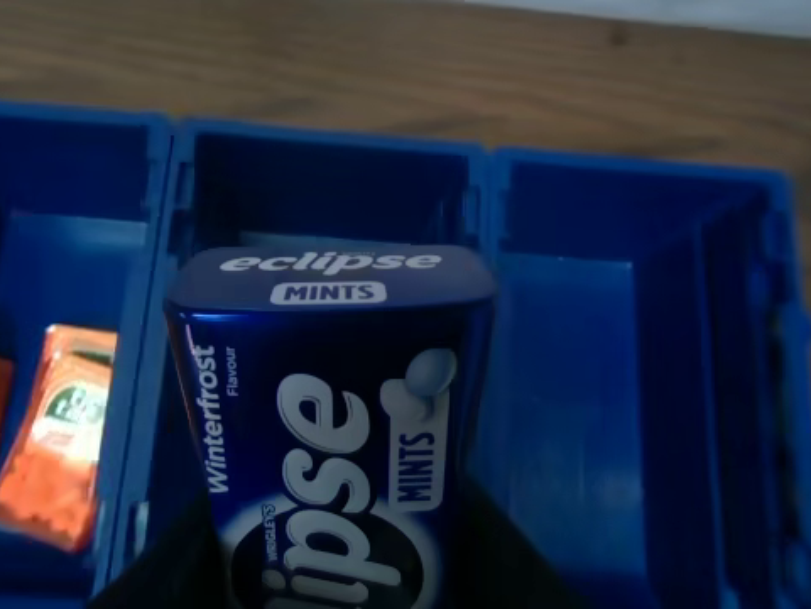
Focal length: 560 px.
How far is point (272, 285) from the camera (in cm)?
6.6
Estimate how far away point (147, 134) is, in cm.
18.4
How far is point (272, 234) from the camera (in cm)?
25.6
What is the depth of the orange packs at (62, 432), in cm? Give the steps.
Real span ≈ 7.8 cm
Edge pixels: (35, 536), (91, 328)
Span in pixels = √((91 - 35)² + (536 - 328)²) = 215 px
Depth = focal length × real span / span in pixels = 560 × 7.8 / 215 = 20.3 cm
